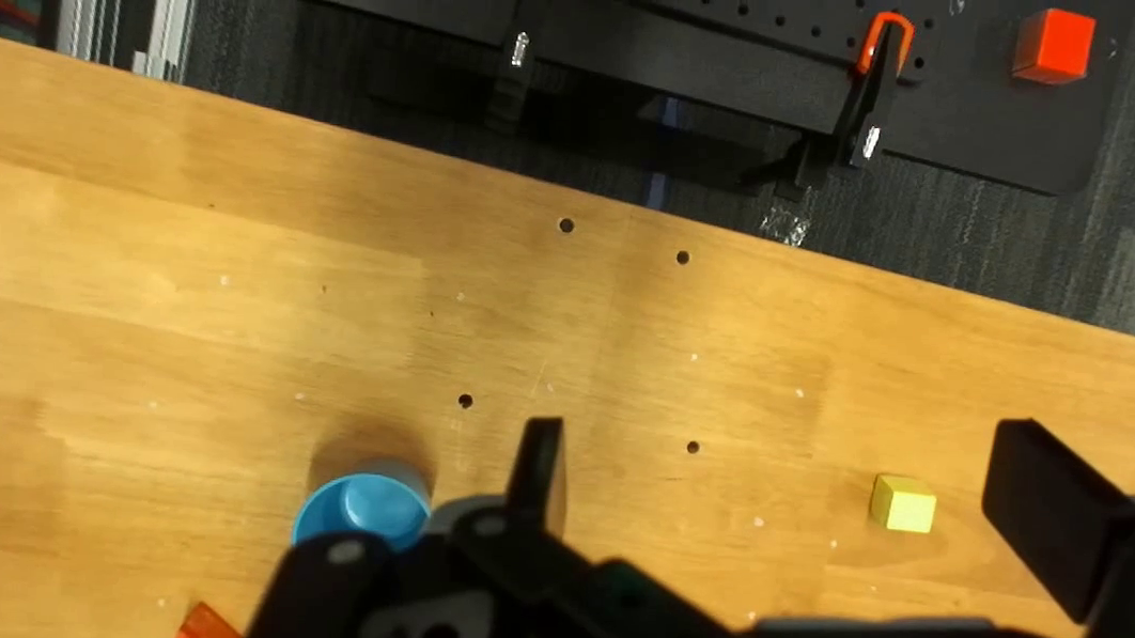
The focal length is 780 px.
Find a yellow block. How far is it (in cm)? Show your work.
Position in the image: (902, 498)
Edges: (871, 498), (934, 509)
Span in the image = sqrt((934 - 871)^2 + (509 - 498)^2) = 64 px
Physical span: about 4.6 cm
Distance = focal length * physical span / span in the image = 780 * 4.6 / 64 = 56.1 cm
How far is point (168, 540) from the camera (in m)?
0.506
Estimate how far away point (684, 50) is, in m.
0.707
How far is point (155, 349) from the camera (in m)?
0.490
